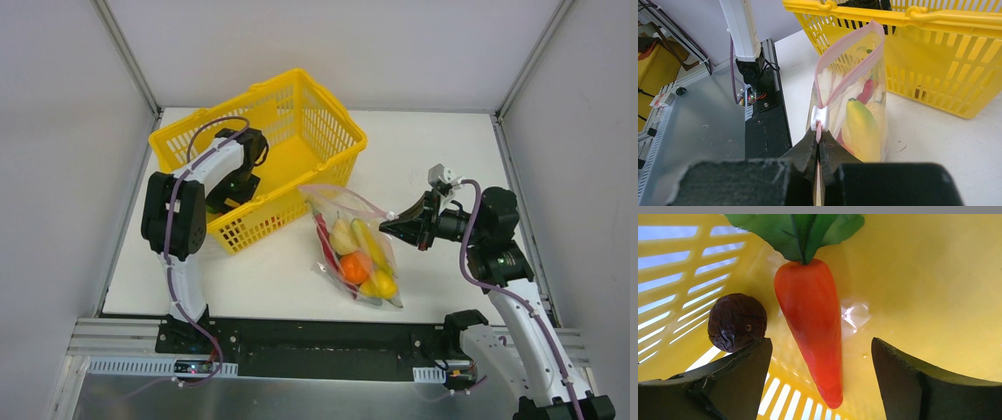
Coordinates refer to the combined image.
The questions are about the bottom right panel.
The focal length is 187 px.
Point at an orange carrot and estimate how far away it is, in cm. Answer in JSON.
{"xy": [812, 312], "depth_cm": 13.4}
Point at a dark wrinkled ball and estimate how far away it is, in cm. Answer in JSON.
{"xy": [737, 321], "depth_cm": 15.0}
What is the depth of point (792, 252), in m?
0.126
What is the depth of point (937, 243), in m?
0.135
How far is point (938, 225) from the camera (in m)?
0.130
